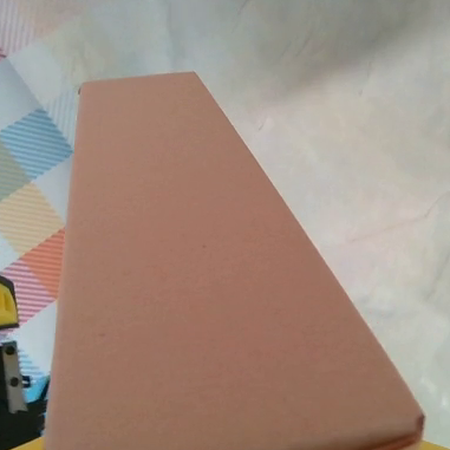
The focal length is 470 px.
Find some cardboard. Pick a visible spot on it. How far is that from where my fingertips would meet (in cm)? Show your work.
Where the fingertips would meet: pixel (227, 443), depth ~ 9.3 cm
Cardboard: pixel (232, 411), depth ~ 5.3 cm
Forward = object depth - fingertip depth = 5.3 - 9.3 = -4.0 cm
Right of the fingertips ~ 0.0 cm
Down from the fingertips ~ -1.9 cm
Distance = sqrt(forward**2 + right**2 + down**2) = sqrt((-4.0)**2 + 0.0**2 + (-1.9)**2) = 4.4 cm
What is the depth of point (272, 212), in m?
0.09
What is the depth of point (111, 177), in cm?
9.6
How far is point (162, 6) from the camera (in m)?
0.26
